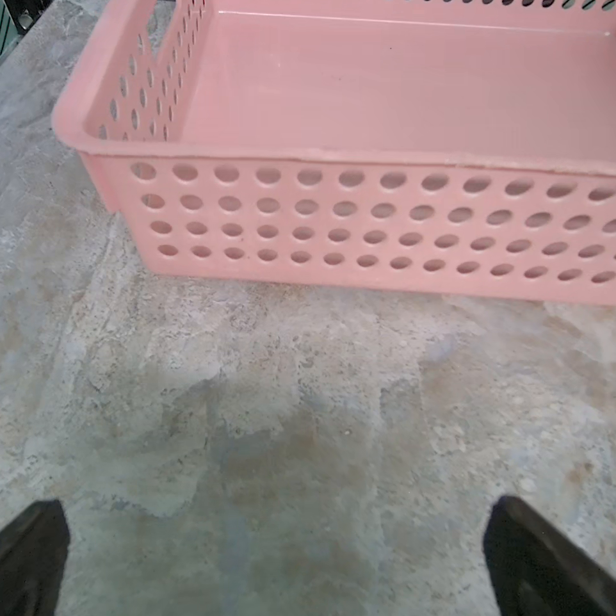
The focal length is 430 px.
How far to the side of the end effector does the basket at (465,228) lie? I need it in m. Tell me briefly.
From here, 0.076 meters to the right.

To get the basket at (465,228) straight ahead of the gripper, up or down in its camera view? Answer in a sentence.
It has to go up to point at the basket at (465,228).

The basket at (465,228): how far in front of the fingers, along the direction the hand points? I need it in m. Tell me briefly.
0.096 meters from the fingertips.

